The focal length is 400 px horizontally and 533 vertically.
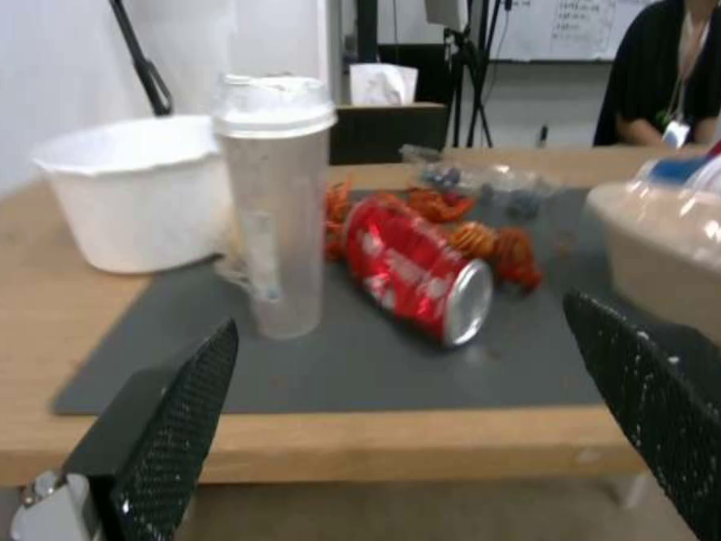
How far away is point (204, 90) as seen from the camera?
0.80 m

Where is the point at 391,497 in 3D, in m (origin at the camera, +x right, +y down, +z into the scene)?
(0.095, 0.516, 1.173)

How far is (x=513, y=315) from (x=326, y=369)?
168 mm

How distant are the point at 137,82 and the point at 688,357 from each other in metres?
0.93

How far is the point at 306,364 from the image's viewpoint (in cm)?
29.5

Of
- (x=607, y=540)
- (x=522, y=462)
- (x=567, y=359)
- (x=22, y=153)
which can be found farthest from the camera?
(x=607, y=540)

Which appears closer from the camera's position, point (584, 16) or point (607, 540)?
point (607, 540)

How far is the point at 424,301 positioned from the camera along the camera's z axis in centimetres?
29.6

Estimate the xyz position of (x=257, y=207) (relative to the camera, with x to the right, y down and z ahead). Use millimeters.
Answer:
(-72, -33, 274)

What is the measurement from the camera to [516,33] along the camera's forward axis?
7.953 ft

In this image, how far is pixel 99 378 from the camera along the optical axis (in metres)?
0.29

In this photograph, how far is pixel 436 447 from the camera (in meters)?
0.23

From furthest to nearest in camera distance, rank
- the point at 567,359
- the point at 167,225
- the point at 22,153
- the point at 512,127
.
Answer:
1. the point at 512,127
2. the point at 22,153
3. the point at 167,225
4. the point at 567,359

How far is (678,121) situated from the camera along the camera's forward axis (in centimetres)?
168.1

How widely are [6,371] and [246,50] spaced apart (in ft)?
1.91

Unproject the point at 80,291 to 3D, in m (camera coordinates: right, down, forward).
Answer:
(-0.282, 0.016, 0.394)

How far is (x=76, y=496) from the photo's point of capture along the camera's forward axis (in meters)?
0.06

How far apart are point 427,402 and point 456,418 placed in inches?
0.83

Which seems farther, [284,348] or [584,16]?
[584,16]

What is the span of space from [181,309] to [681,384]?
1.208 feet

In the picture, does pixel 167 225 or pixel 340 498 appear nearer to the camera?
pixel 167 225

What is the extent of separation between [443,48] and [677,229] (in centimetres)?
241.4

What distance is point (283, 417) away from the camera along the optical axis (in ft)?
0.84
